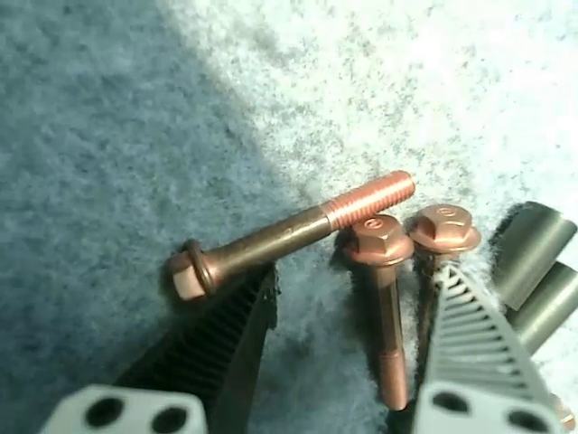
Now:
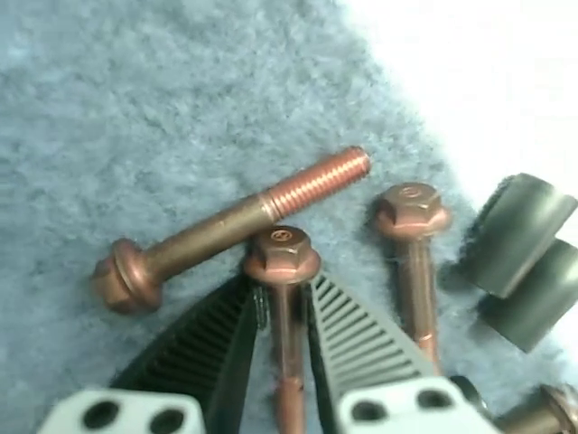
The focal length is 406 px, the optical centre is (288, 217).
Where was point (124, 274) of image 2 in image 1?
[202, 270]
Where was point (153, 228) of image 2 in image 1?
[218, 231]
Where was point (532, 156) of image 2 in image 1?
[538, 189]
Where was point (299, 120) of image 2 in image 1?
[355, 143]
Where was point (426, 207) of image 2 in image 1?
[463, 225]
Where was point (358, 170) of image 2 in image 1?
[405, 190]
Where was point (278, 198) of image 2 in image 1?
[337, 209]
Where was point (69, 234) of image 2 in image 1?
[138, 231]
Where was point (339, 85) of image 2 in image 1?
[391, 116]
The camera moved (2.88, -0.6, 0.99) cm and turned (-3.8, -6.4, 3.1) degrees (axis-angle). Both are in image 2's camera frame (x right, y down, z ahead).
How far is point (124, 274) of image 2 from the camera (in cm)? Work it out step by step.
Match in image 1: (202, 270)
Lens distortion: small
Without the rotation = (202, 270) rotated by (3.8, 6.4, -3.1) degrees = (251, 245)
Shift in x = 251 − 124 = 127 px
Pixels from centre = 251 − 288 = -37 px
Depth = (focal length × move right − pixels from centre × move ahead) ÷ shift = (406 × 2.88 − (-37) × 0.99) ÷ 127 = (1169.28 − (-36.63)) ÷ 127 = 1205.91 ÷ 127 = 9.5 cm
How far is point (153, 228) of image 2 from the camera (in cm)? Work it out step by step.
Match in image 1: (218, 231)
Lens distortion: small
Without the rotation = (218, 231) rotated by (3.8, 6.4, -3.1) degrees = (264, 207)
Shift in x = 264 − 153 = 111 px
Pixels from centre = 264 − 288 = -24 px
Depth = (focal length × move right − pixels from centre × move ahead) ÷ shift = (406 × 2.88 − (-24) × 0.99) ÷ 111 = (1169.28 − (-23.76)) ÷ 111 = 1193.04 ÷ 111 = 10.7 cm
